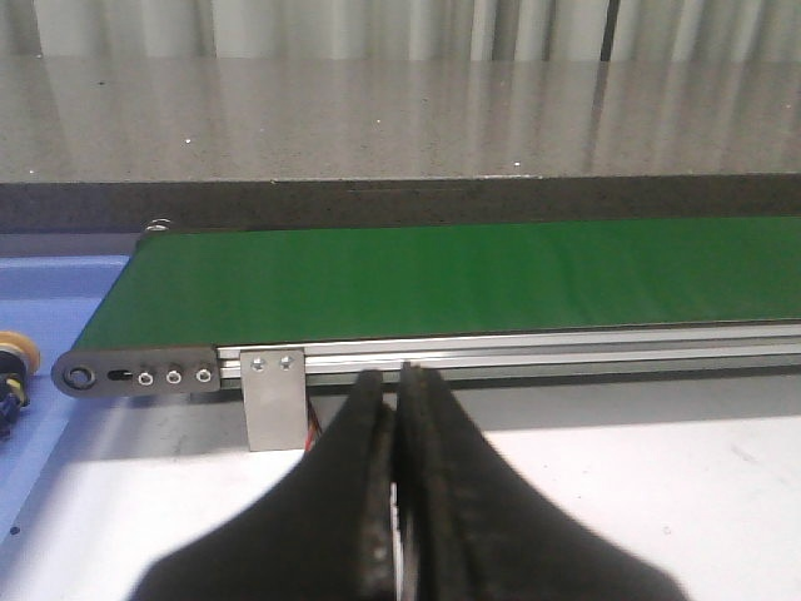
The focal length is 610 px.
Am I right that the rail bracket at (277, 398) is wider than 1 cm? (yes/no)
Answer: yes
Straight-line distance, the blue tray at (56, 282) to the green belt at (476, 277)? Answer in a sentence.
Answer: The blue tray at (56, 282) and the green belt at (476, 277) sit about 33.8 cm from each other.
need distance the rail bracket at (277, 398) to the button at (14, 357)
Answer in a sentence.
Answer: The distance of the rail bracket at (277, 398) from the button at (14, 357) is about 17.5 cm.
